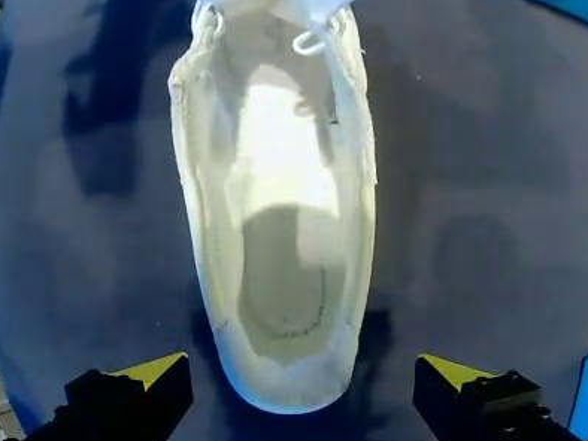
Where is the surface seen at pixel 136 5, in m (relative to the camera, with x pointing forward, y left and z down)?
(0.210, 0.143, -0.199)

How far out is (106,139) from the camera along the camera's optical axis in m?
0.206

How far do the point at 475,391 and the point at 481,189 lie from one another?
0.605 feet

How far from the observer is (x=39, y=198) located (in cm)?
20.4

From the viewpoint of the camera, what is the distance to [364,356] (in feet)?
0.667

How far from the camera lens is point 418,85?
20.9 cm

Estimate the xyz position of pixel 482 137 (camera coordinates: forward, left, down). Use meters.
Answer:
(0.208, -0.146, -0.068)

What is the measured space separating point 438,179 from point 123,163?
0.229m

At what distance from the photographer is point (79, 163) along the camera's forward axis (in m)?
0.205

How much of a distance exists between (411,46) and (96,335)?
338 millimetres

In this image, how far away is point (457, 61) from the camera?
0.210 metres

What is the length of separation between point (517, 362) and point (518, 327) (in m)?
0.035

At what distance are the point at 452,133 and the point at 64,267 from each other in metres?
0.320

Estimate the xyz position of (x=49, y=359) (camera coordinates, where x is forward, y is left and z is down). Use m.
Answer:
(0.201, 0.225, 0.120)

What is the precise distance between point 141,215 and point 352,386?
0.645 feet

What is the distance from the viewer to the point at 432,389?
3.37 inches

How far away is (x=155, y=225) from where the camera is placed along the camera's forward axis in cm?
20.5

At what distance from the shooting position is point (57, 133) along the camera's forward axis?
0.675ft
